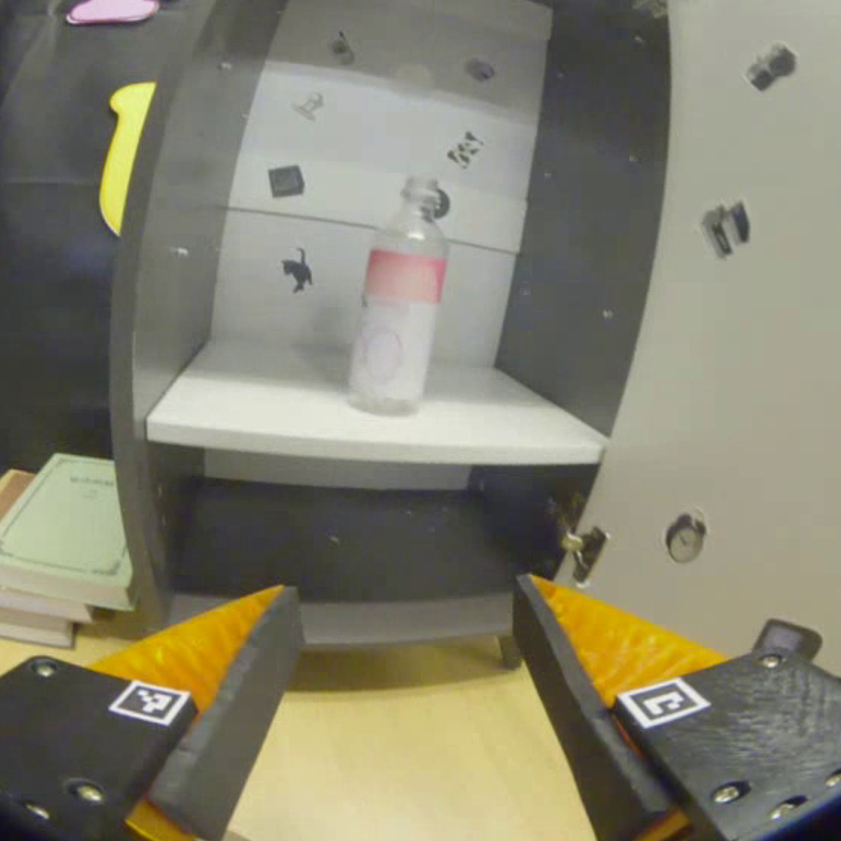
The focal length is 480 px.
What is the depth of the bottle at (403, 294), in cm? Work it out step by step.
Actual size ≈ 5.9 cm
Edge pixels: (364, 288), (439, 301)
Size in pixels = √((439 − 364)² + (301 − 288)²) = 76 px
Depth = focal length × actual size ÷ size in pixels = 480 × 5.9 ÷ 76 = 37.3 cm
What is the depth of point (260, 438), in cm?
30.0
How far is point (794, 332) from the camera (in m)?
0.217
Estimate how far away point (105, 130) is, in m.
0.579
